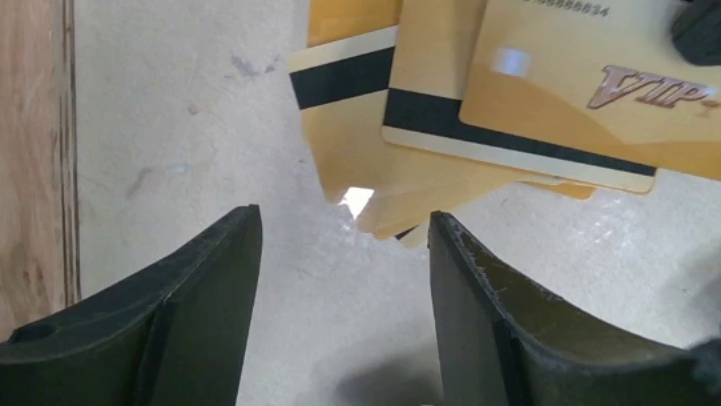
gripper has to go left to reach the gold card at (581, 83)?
No.
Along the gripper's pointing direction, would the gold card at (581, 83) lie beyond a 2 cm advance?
Yes.
